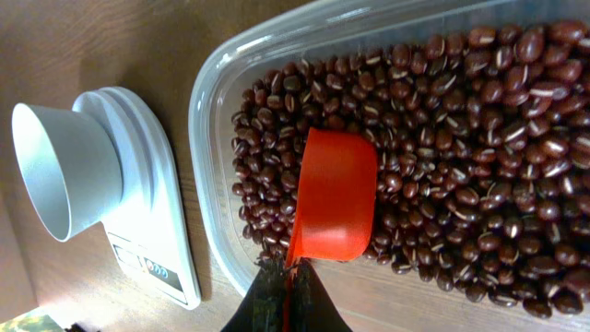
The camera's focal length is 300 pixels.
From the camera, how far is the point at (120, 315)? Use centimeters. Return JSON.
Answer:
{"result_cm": 47.0}
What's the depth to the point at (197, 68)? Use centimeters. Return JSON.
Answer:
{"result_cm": 23.5}
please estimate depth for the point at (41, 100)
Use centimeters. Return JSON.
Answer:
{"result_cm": 47.4}
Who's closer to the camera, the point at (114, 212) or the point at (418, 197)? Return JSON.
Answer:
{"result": "point at (418, 197)"}
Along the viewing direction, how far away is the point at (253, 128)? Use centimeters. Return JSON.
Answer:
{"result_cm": 13.0}
